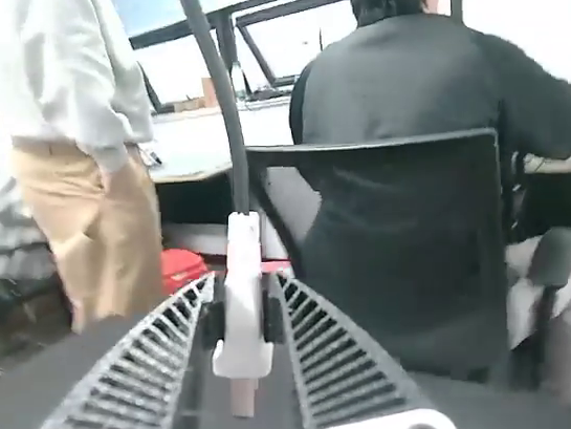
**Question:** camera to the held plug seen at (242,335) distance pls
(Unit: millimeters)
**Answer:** ~125 millimeters

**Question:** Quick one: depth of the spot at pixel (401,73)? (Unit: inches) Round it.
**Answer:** ~28 inches

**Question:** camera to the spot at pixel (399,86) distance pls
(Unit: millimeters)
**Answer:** ~721 millimeters

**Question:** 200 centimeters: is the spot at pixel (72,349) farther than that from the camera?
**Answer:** no

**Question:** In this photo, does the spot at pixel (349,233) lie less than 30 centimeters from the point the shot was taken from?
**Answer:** no

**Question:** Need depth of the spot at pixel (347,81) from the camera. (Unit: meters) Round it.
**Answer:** ~0.78 meters

